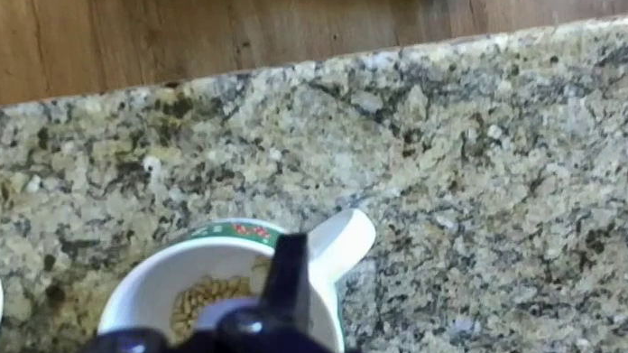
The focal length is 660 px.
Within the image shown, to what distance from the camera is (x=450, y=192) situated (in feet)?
1.35

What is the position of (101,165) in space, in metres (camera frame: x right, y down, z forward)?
(-0.128, -0.006, 0.413)

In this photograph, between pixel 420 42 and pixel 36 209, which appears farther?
pixel 420 42

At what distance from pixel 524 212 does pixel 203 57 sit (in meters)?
1.08

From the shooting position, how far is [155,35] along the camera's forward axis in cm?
139.0

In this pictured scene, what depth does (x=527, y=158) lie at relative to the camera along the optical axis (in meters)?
0.41

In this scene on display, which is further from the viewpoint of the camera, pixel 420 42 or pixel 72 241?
pixel 420 42

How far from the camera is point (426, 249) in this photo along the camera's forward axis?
407 millimetres

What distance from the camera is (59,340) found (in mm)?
419

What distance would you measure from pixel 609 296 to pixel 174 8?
45.75 inches

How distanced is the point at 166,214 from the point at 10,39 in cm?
115.3

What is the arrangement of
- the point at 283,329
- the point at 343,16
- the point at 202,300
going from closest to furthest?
the point at 283,329 < the point at 202,300 < the point at 343,16

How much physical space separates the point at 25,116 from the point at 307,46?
101.6 centimetres

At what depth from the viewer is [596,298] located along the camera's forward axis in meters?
0.41

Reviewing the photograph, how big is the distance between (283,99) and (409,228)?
0.11 metres

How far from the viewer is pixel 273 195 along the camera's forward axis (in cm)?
41.4

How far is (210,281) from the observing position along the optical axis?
39.8 cm

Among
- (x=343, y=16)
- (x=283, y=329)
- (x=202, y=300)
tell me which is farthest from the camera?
(x=343, y=16)

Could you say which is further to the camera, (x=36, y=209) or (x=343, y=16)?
(x=343, y=16)

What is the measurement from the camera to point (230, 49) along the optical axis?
139.0 centimetres

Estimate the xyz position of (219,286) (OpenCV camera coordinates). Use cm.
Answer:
(-5.5, 6.5, 39.8)

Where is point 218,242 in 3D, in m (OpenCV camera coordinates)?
(-0.052, 0.036, 0.369)

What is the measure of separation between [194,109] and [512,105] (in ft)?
0.65
